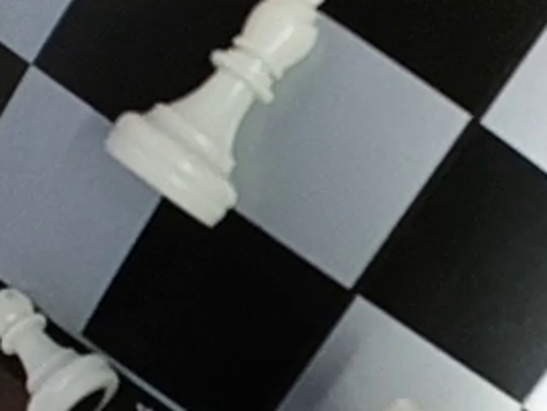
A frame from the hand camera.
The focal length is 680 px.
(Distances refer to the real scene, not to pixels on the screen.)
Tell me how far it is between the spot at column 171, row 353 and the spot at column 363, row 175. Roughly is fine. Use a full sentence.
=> A straight line from the spot at column 171, row 353 to the spot at column 363, row 175 would be 41 mm long.
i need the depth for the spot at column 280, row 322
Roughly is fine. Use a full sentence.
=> The spot at column 280, row 322 is at a depth of 103 mm.
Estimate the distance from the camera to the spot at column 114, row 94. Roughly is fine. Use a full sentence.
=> The distance between the lens and the spot at column 114, row 94 is 105 mm.
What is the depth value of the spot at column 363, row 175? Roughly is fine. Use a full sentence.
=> The spot at column 363, row 175 lies at roughly 100 mm from the camera.
